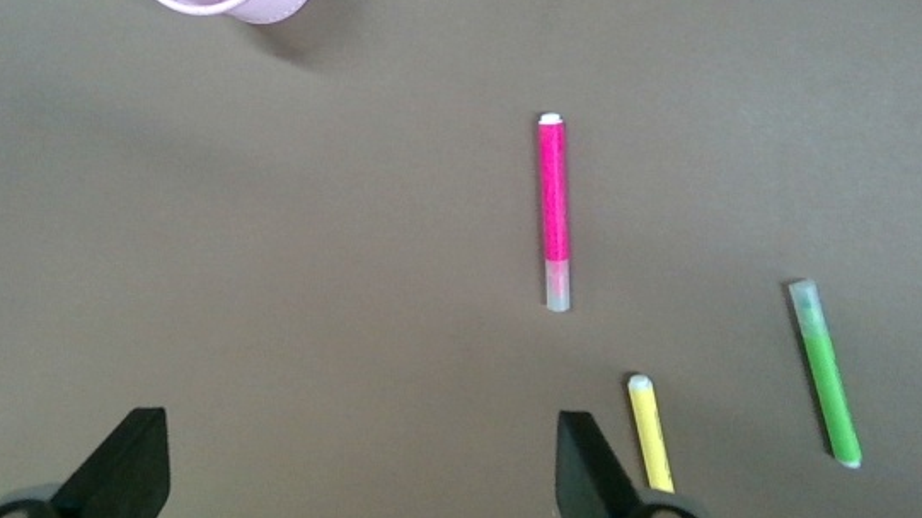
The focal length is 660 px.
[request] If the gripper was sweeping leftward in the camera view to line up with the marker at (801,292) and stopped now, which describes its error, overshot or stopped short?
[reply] overshot
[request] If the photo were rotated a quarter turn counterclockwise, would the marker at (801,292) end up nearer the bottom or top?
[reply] top
